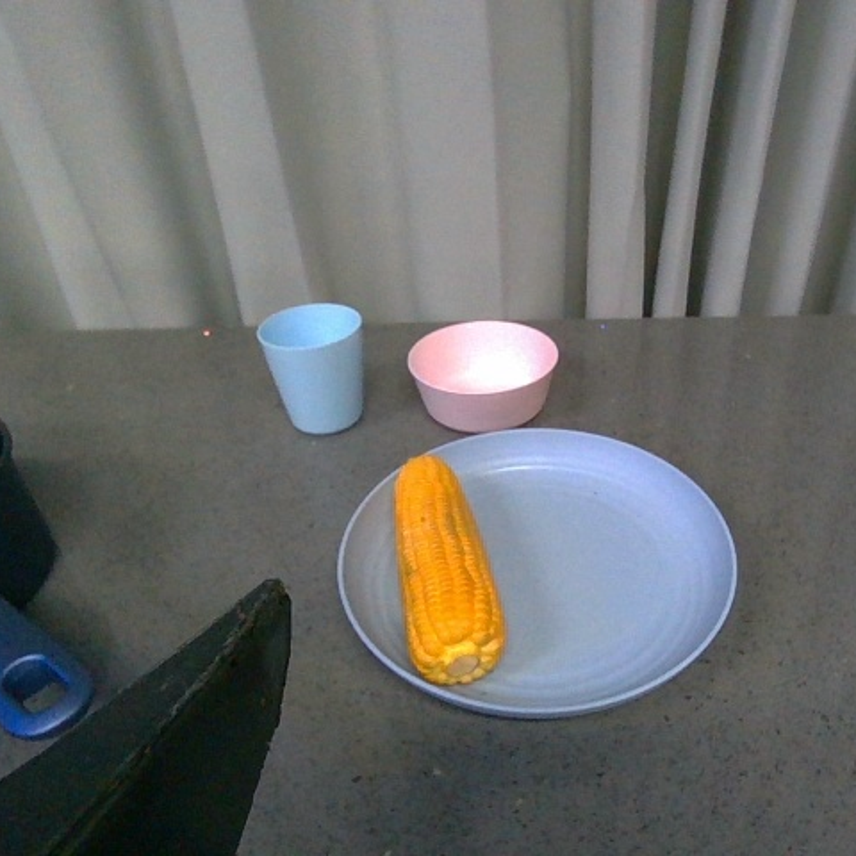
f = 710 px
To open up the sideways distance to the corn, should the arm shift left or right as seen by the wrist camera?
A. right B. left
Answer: A. right
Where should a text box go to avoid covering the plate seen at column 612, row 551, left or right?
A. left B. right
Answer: A. left
